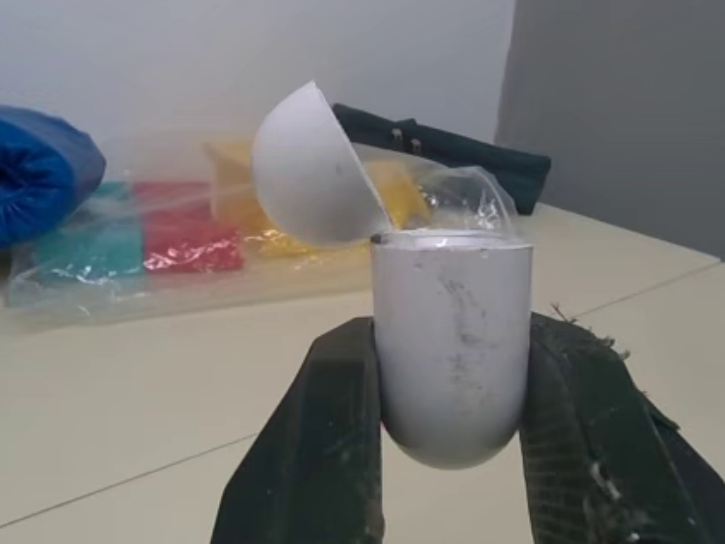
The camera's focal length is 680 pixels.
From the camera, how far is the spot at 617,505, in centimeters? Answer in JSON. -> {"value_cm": 5.9}
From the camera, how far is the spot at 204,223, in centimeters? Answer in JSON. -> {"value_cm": 51.3}
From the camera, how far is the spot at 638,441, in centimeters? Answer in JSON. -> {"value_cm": 6.5}
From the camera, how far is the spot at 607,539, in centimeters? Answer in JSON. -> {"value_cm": 5.8}
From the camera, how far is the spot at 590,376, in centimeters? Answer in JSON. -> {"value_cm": 7.5}
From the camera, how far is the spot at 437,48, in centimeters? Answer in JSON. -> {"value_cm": 88.8}
